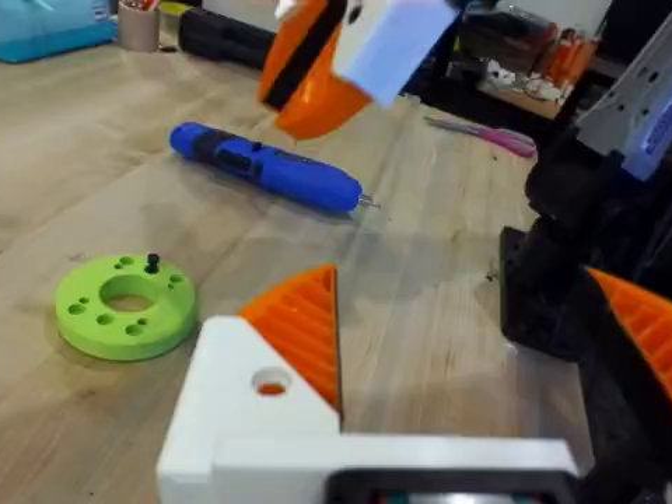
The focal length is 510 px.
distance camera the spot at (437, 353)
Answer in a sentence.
The photo places the spot at (437, 353) at a depth of 40.7 cm.
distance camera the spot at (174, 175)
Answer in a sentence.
The photo places the spot at (174, 175) at a depth of 51.8 cm.
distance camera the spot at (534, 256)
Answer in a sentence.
The photo places the spot at (534, 256) at a depth of 47.9 cm.
